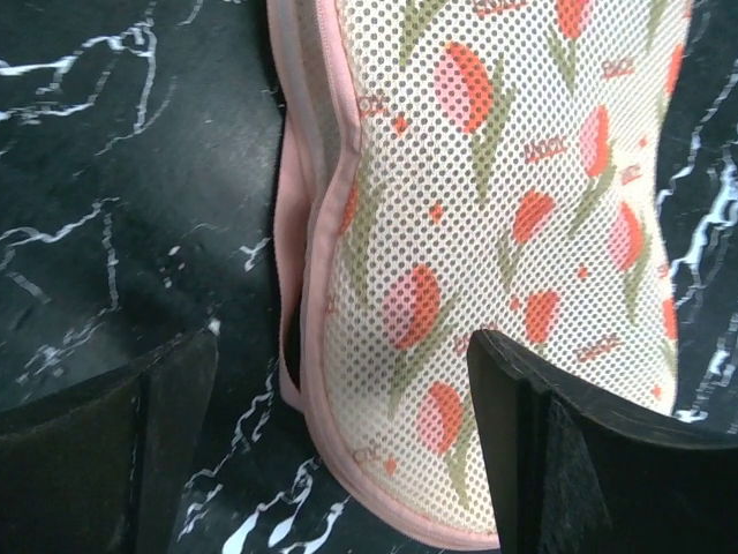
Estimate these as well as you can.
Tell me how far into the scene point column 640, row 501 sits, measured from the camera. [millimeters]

61

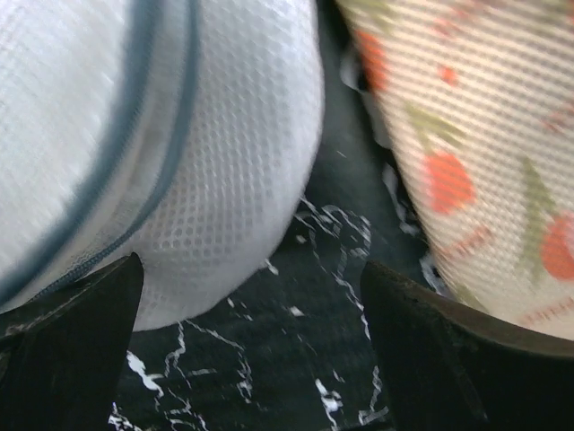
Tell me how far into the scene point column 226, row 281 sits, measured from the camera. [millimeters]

145

